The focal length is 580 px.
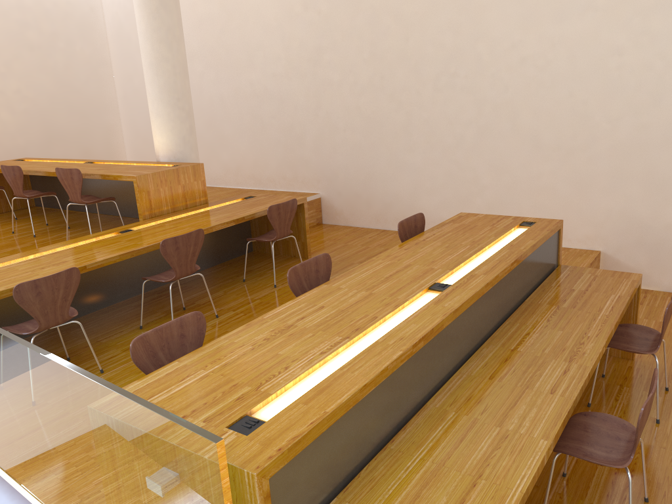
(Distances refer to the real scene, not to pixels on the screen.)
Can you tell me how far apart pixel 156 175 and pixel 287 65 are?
8.26 feet

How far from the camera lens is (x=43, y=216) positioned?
6.64 m

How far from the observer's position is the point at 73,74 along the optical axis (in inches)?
320

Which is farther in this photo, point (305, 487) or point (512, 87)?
point (512, 87)

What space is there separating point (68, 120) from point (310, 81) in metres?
3.73

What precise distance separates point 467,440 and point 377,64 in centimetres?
477

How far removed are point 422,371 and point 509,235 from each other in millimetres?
1710

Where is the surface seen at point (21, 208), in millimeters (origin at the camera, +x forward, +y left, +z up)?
(7207, 3897, 540)

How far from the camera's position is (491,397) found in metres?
2.47

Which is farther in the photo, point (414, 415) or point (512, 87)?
point (512, 87)

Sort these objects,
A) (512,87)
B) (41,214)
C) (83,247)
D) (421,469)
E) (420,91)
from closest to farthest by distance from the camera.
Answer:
(421,469)
(83,247)
(512,87)
(420,91)
(41,214)

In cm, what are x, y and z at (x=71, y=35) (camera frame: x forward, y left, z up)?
(803, 365, 298)

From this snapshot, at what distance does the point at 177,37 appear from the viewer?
5.57m

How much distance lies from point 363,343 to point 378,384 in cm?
30

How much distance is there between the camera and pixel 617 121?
4977mm

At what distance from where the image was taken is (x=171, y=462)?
1.61 meters

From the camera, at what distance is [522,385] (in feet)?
8.34

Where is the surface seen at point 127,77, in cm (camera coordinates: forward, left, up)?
(845, 303, 254)

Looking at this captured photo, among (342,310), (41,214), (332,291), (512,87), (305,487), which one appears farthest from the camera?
(41,214)

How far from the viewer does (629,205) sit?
16.7ft

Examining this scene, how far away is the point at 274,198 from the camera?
555 cm

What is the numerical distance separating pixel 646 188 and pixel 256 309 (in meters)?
3.45

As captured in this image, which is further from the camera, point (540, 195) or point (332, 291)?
point (540, 195)
